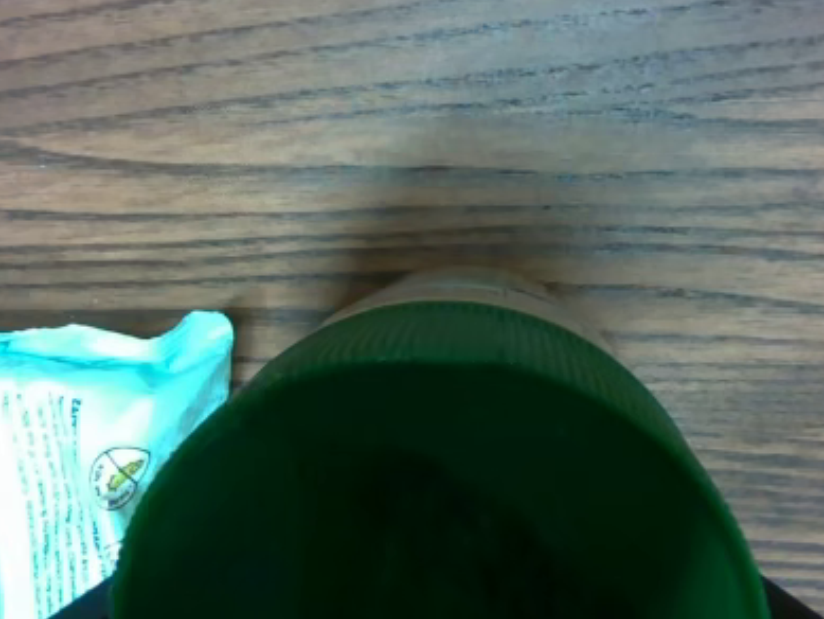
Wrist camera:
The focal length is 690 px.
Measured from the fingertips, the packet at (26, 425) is 0.09 metres away.
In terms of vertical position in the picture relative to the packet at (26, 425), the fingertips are further down.
